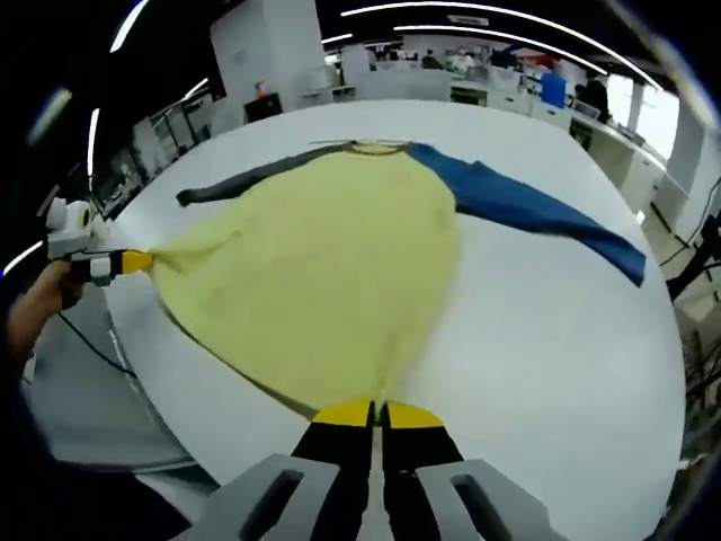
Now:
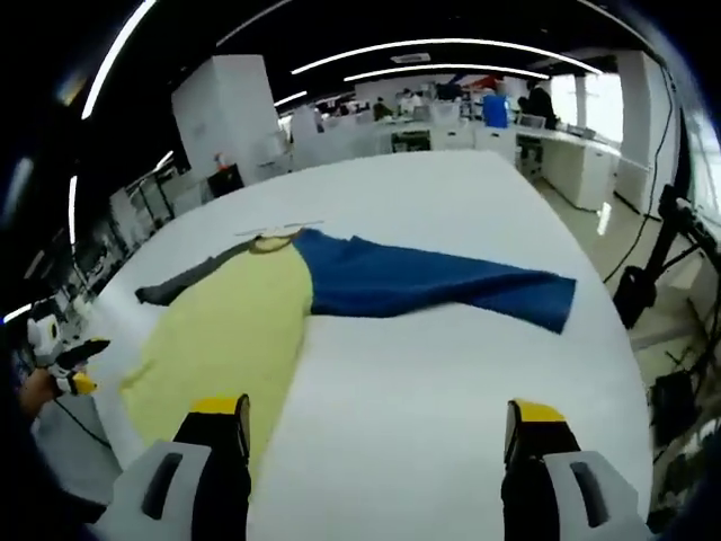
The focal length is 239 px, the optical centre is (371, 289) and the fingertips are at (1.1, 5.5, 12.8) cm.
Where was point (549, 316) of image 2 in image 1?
[633, 272]
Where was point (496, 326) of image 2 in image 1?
[604, 266]
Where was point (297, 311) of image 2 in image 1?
[444, 205]
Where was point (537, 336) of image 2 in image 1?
[629, 284]
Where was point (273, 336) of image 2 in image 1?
[418, 225]
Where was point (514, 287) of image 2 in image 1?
[610, 243]
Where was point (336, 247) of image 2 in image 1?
[457, 165]
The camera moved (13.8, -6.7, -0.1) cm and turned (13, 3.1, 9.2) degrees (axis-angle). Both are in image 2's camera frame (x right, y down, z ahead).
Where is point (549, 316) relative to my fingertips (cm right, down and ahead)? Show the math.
Same point in image 1: (633, 272)
Lens distortion: too large to triangulate
Depth by eye ≈ 19.0 cm
Right of the camera ≈ 17.7 cm
Down from the camera ≈ 2.7 cm
Offset = (right, down, depth) − fingertips = (17.7, 2.7, 19.0) − (1.1, 5.5, 12.8) = (16.6, -2.8, 6.2) cm
Between the fingers? no
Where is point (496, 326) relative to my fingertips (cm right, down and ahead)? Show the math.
Same point in image 1: (604, 266)
Lens distortion: too large to triangulate
Depth by eye ≈ 20.2 cm
Right of the camera ≈ 11.7 cm
Down from the camera ≈ 3.5 cm
Offset = (right, down, depth) − fingertips = (11.7, 3.5, 20.2) − (1.1, 5.5, 12.8) = (10.6, -2.0, 7.4) cm
Between the fingers? no
